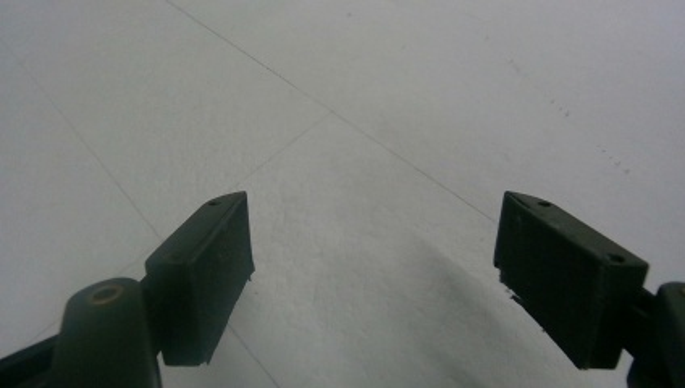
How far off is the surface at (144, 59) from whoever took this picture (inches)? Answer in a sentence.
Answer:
The surface at (144, 59) sits about 7.8 in away.
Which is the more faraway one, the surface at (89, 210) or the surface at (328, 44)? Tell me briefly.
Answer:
Looks like the surface at (328, 44).
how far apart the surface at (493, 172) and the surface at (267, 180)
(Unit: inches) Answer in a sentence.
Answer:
My estimate is 3.8 in.
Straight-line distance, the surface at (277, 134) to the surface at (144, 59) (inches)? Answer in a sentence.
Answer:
It's about 4.0 in.
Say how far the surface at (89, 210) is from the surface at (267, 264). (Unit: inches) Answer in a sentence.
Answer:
They're about 3.2 in apart.
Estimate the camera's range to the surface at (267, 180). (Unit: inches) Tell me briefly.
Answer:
Roughly 5.9 in.
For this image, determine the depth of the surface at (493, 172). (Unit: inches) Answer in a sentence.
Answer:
It's 5.8 in away.
